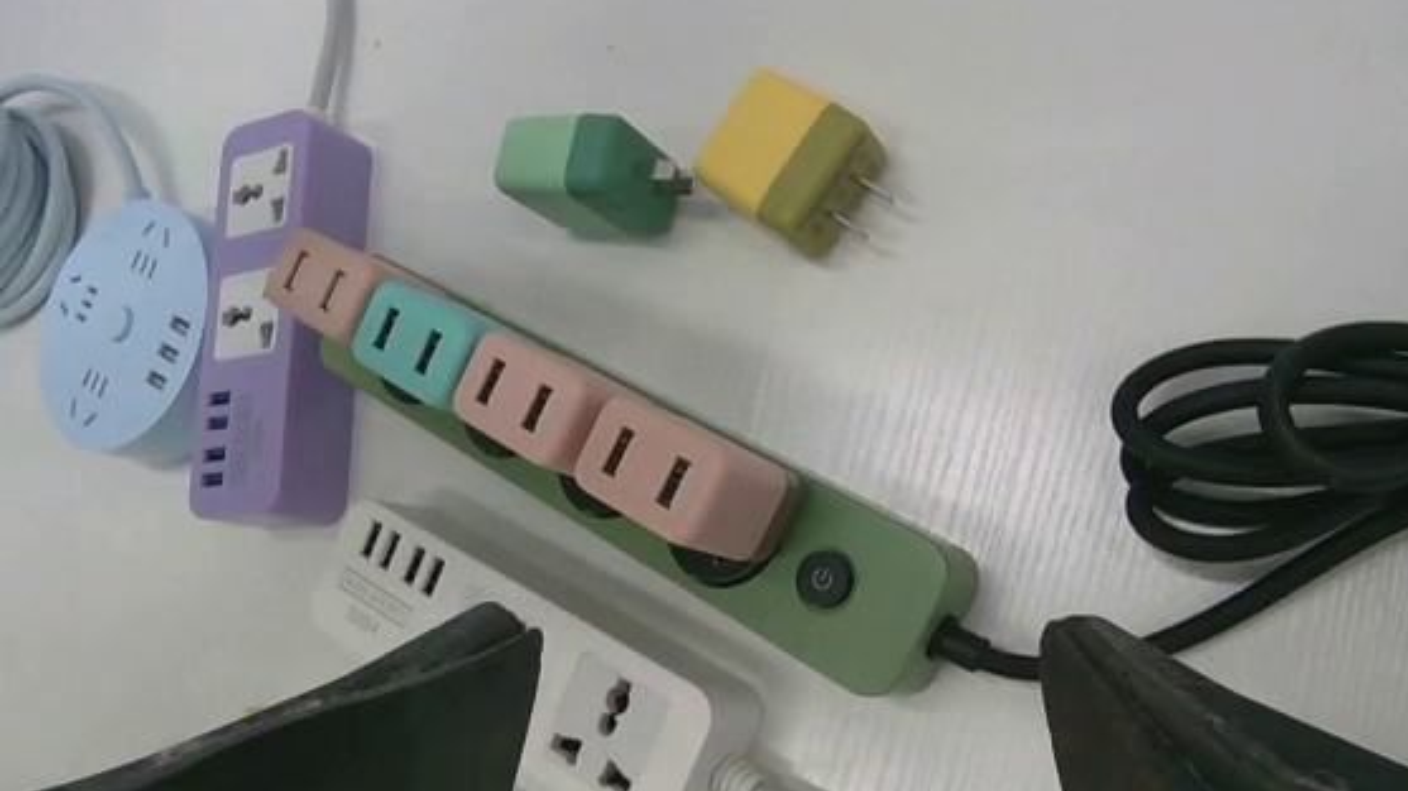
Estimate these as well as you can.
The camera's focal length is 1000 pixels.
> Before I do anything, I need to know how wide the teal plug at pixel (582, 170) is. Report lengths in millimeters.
My estimate is 59 mm.
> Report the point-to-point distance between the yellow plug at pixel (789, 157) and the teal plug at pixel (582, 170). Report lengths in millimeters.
The distance is about 65 mm.
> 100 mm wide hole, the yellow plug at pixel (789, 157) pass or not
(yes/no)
Yes
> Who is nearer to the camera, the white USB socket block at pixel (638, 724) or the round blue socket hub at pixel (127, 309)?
The white USB socket block, I think.
